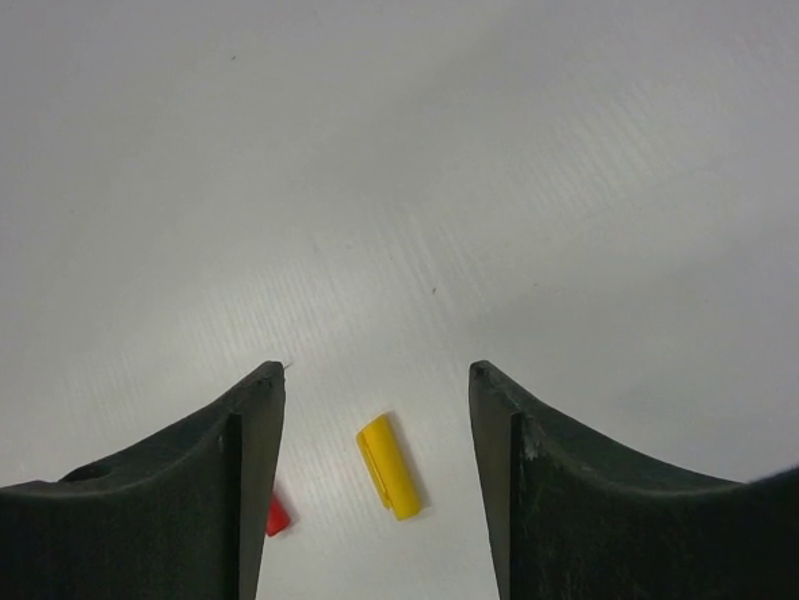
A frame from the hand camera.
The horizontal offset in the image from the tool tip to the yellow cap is 0.5 cm to the right.
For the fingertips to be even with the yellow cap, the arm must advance 0.7 cm.
